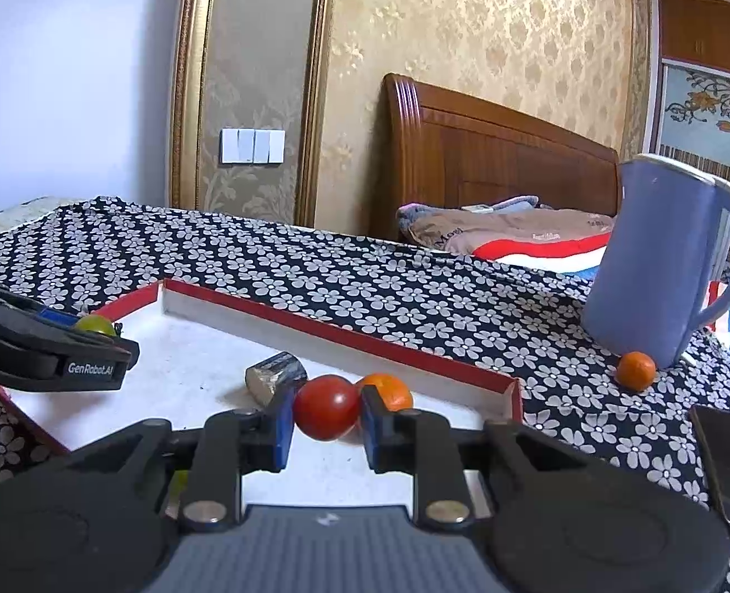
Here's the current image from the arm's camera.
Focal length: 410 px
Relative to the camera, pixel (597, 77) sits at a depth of 184.7 cm.
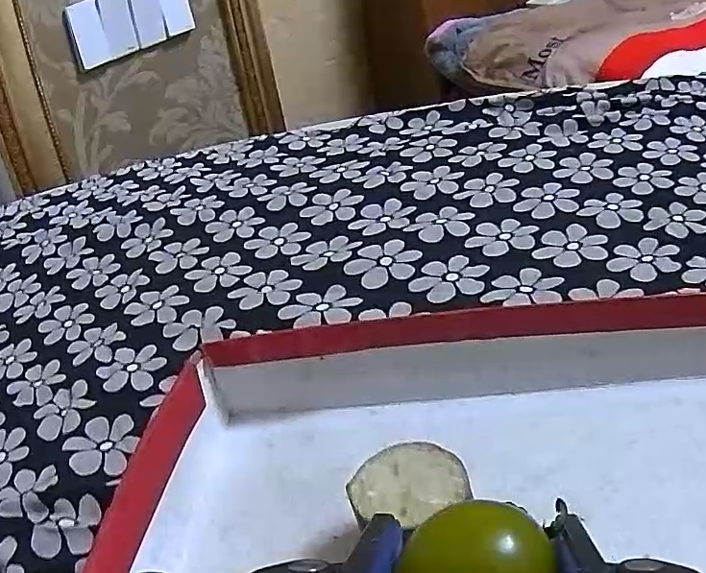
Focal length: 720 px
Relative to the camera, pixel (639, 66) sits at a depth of 90.8 cm.
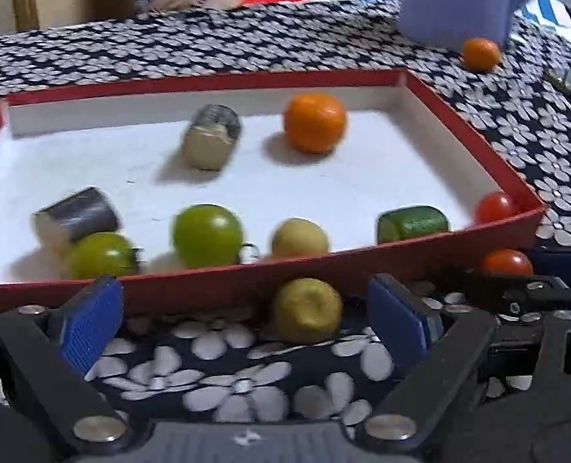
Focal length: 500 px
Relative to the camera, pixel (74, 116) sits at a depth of 33.5 cm.
